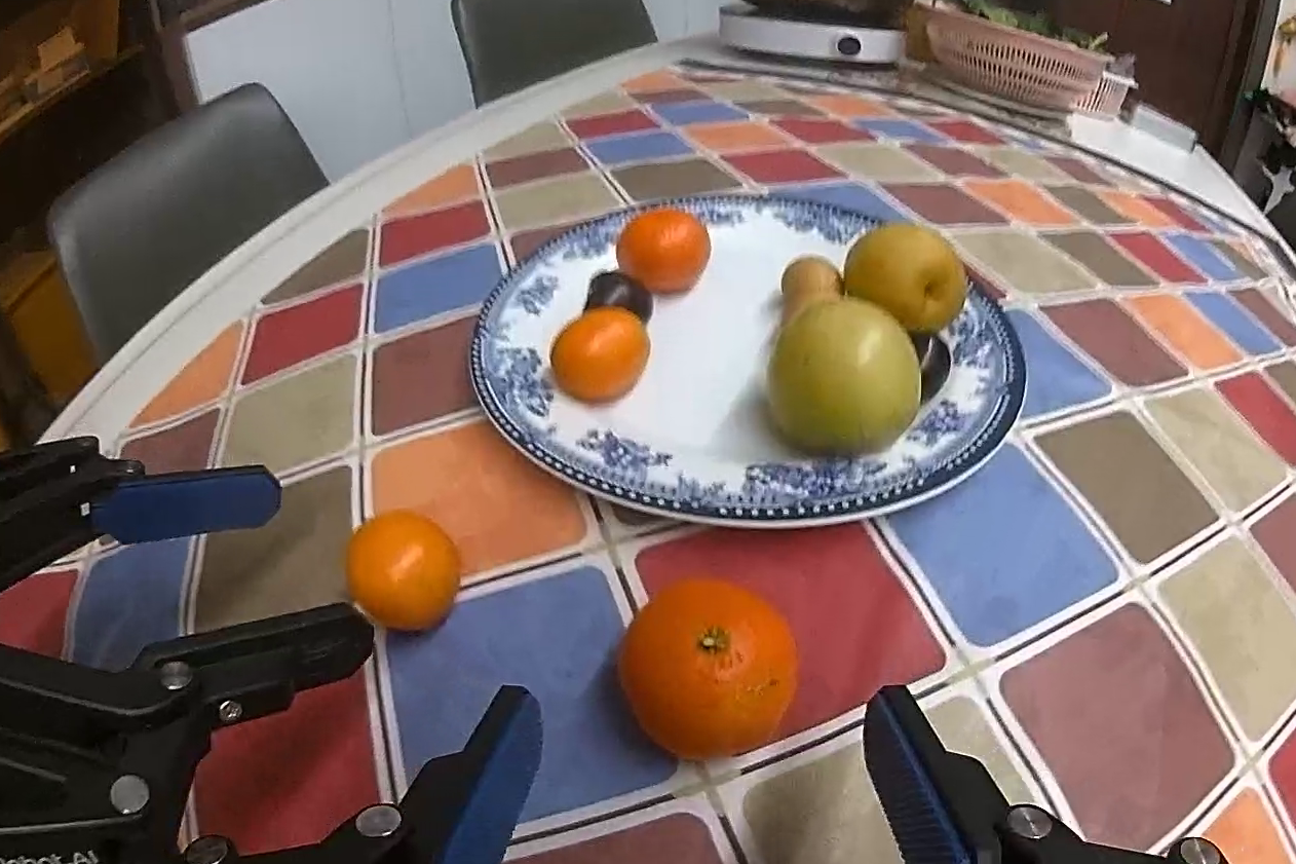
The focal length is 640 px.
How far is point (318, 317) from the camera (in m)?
0.273
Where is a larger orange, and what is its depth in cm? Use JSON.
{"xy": [707, 668], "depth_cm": 12.8}
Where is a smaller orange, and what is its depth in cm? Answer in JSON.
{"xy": [402, 568], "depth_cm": 15.1}
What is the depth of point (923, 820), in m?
0.082
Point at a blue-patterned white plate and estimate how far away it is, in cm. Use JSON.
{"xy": [694, 445], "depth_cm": 20.3}
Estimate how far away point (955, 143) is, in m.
0.438
